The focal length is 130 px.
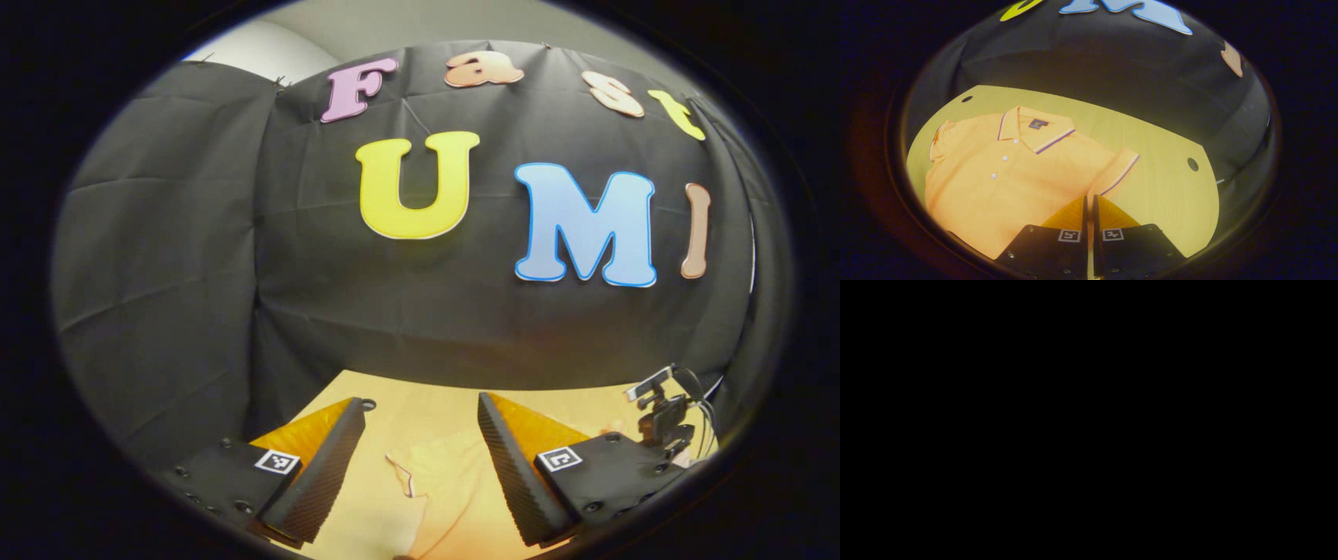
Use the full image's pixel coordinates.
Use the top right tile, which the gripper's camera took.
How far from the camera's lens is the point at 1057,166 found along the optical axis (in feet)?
0.678

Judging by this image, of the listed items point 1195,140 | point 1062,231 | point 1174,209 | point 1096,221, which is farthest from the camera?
point 1195,140

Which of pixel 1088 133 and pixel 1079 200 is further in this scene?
pixel 1088 133

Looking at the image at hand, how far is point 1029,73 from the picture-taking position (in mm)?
348

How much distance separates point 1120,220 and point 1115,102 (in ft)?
1.239

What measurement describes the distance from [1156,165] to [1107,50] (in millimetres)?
365

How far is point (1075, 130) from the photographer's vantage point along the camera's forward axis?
0.985 feet

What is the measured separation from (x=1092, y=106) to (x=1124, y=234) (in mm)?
403

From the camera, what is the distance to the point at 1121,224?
3.15 inches

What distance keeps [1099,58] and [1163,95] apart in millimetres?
227

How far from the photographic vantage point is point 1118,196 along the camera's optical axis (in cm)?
19.2

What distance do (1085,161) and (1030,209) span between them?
0.436 feet

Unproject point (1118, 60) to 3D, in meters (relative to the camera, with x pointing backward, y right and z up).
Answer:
(-0.268, 0.079, 0.258)

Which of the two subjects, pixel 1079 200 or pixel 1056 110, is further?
pixel 1056 110

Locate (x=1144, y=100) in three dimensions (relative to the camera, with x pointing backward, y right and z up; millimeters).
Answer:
(-350, 173, 152)

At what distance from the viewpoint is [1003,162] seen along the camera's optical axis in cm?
18.1

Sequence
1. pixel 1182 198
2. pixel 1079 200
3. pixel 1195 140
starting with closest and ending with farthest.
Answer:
pixel 1079 200 < pixel 1182 198 < pixel 1195 140

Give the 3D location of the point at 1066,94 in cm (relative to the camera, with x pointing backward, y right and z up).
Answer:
(-40.2, -8.2, 19.1)

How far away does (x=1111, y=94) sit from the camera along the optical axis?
365 mm

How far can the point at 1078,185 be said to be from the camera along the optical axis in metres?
0.186

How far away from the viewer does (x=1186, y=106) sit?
30.7cm

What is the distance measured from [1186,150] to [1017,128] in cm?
51.0

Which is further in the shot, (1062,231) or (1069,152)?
(1069,152)
